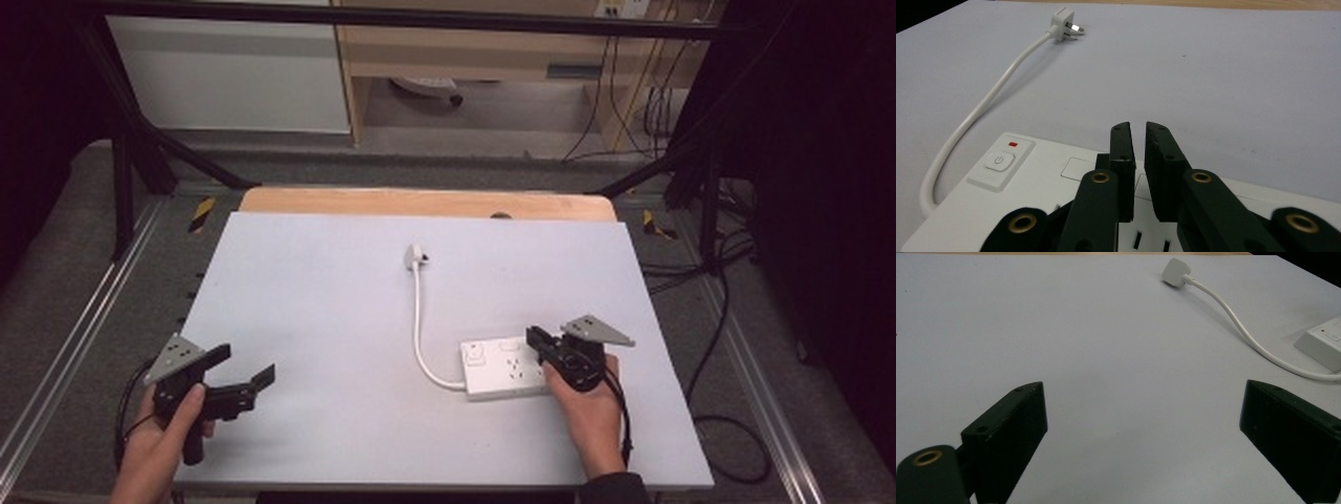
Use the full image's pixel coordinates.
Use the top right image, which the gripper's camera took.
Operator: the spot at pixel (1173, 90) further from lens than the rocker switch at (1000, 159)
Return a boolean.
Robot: true
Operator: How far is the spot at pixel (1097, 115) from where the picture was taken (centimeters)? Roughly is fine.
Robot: 20 cm
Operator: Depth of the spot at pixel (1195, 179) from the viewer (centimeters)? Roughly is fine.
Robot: 7 cm
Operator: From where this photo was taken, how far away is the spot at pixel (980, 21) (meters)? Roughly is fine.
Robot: 0.41 m
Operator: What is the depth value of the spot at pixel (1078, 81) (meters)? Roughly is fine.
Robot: 0.23 m
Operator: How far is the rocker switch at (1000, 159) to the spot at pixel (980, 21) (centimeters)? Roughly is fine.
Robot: 39 cm
